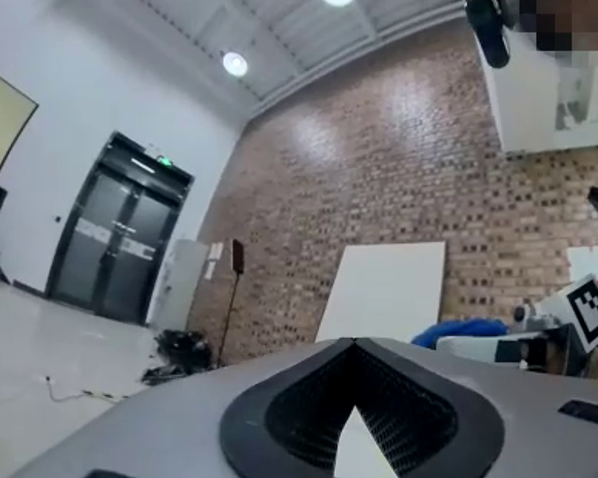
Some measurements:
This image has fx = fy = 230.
farther-by the point at <290, 93> vs the point at <296, 45> (metres)	0.69
depth at the point at <475, 125> (metres)	1.59
camera depth of the point at <171, 343> (metres)	3.04
camera range to the point at <227, 181> (metres)	5.05
